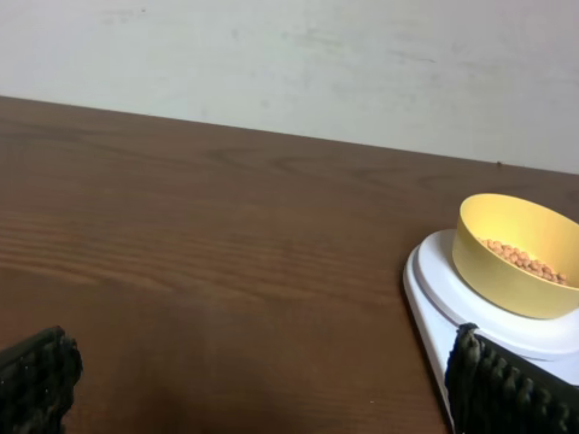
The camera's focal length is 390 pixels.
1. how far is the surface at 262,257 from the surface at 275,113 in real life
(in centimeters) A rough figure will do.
It's about 30 centimeters.
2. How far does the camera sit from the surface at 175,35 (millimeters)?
Approximately 521 millimeters.
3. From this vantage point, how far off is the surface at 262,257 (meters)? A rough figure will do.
Approximately 0.36 meters.
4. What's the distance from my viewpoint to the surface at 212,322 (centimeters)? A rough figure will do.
That's 29 centimeters.
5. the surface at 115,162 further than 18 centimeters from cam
yes
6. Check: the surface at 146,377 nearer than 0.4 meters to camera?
yes
